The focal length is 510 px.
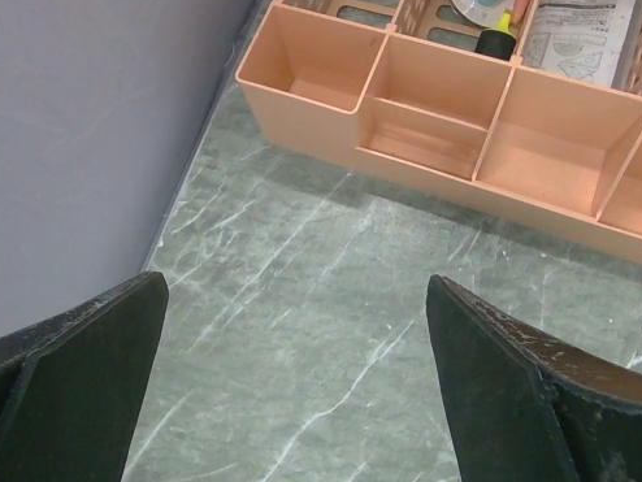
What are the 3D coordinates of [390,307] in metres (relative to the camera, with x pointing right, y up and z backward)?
(0.048, -0.046, -0.357)

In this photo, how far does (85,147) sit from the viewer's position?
31.4 cm

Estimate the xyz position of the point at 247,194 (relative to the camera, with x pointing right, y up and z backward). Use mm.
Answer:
(-57, 36, -393)

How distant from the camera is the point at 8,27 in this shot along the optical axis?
0.787ft

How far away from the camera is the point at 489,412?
91 mm

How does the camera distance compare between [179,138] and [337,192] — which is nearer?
[337,192]

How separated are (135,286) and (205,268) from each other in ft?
0.815

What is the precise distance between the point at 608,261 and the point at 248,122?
11.24 inches

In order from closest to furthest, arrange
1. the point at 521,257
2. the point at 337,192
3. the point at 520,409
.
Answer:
the point at 520,409
the point at 521,257
the point at 337,192

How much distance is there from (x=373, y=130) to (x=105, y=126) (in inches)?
7.20

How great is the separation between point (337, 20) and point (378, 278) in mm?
177

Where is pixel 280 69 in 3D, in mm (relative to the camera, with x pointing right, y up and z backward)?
(-31, 130, -380)

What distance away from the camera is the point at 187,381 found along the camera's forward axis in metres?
0.360

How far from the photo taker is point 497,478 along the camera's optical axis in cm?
8.7

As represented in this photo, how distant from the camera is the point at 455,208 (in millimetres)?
372

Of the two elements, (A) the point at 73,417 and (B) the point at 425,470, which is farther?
(B) the point at 425,470

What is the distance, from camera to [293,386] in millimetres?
351

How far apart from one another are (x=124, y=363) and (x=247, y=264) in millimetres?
254

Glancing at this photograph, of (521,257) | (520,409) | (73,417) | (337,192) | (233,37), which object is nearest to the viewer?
(520,409)

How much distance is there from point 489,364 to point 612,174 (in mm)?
277

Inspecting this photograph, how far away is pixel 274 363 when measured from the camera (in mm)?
356

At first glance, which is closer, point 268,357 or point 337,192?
point 268,357

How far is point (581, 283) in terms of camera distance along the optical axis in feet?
1.141
